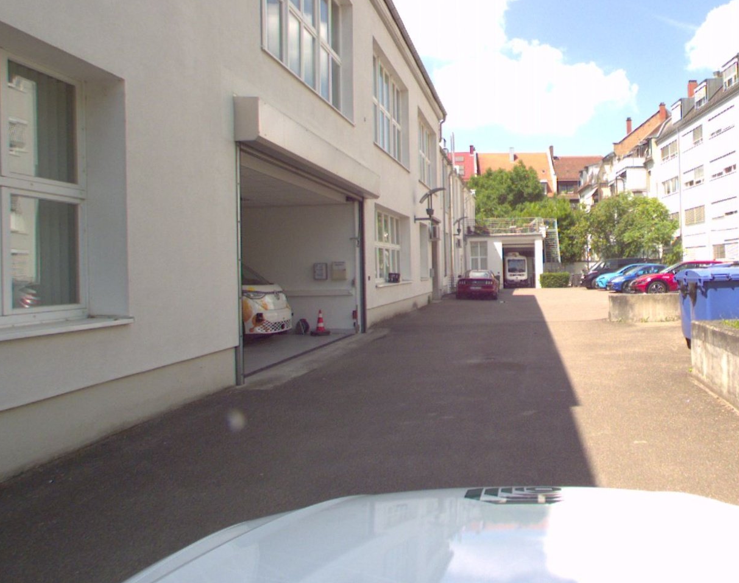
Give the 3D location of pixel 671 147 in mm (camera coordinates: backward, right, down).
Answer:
(-46712, 26306, -12375)

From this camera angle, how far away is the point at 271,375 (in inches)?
360

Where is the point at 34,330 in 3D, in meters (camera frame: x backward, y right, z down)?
(-5.26, -2.46, 0.28)

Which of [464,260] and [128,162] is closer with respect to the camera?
[128,162]

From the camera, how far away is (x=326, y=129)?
1198 cm

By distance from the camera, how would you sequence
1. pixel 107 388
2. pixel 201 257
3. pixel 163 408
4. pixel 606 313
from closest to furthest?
1. pixel 107 388
2. pixel 163 408
3. pixel 201 257
4. pixel 606 313

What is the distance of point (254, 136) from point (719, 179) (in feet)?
129

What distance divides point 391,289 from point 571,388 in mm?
10862

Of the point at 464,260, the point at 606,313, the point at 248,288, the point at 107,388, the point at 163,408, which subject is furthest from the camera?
the point at 464,260

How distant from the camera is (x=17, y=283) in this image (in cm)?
592

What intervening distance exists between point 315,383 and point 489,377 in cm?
229

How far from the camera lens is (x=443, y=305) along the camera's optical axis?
2237 cm

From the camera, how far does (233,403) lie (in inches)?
290

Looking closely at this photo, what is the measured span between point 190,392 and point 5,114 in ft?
10.9

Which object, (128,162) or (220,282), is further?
(220,282)

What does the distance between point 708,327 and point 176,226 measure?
5959mm

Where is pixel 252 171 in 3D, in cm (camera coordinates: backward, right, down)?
(-994, -172, -189)

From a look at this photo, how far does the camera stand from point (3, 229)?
18.3ft

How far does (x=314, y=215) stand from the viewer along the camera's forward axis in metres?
14.7

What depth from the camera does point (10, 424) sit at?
5.15 m

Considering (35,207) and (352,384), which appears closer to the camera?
(35,207)

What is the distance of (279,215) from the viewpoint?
14921mm

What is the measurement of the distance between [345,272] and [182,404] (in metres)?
7.55
